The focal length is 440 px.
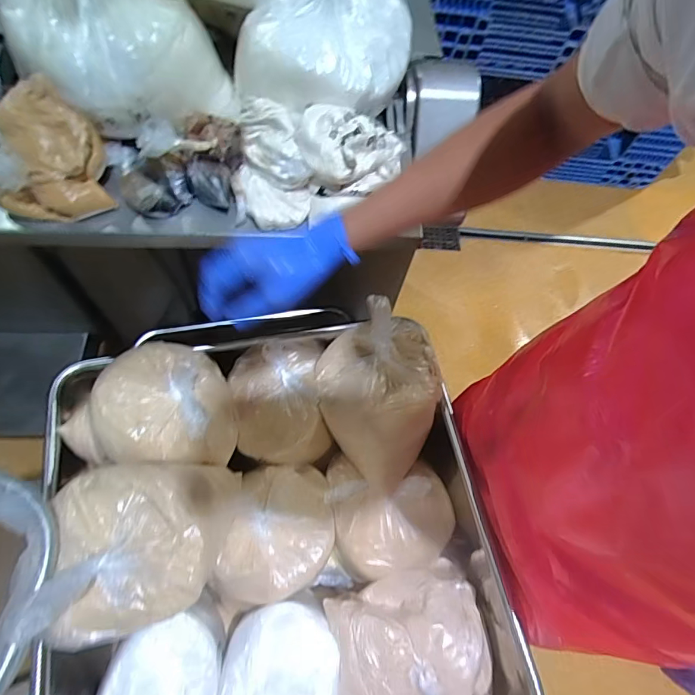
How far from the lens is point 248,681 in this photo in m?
0.651

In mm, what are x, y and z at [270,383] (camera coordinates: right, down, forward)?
(-145, 70, 817)

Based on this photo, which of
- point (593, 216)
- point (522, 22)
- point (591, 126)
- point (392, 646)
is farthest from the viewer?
point (593, 216)

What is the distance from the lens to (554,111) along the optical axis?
40.8 centimetres

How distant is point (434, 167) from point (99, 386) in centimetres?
59.2

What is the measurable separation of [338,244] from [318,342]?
1.410ft

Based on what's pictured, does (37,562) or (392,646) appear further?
(392,646)

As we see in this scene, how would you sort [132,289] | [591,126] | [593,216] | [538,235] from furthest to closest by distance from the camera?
[593,216]
[538,235]
[132,289]
[591,126]

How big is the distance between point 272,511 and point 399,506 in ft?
0.734

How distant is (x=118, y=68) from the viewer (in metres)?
0.528

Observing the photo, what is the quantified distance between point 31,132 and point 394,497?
74.2 centimetres

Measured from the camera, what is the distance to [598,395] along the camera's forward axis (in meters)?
0.334

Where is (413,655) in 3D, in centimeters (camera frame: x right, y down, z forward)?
(10.2, 47.7, 65.9)

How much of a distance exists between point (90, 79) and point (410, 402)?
0.618 meters

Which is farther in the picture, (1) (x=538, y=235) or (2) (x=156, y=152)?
(1) (x=538, y=235)

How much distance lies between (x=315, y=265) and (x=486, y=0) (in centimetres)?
166.3

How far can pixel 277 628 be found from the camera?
0.679 metres

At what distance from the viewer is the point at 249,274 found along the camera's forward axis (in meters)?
0.451

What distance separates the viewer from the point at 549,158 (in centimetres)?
44.0

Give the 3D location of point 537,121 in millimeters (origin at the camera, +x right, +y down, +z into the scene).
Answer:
(170, -202, 411)

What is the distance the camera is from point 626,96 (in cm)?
30.7

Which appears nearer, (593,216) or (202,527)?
(202,527)

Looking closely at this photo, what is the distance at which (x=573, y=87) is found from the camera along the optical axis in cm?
39.6
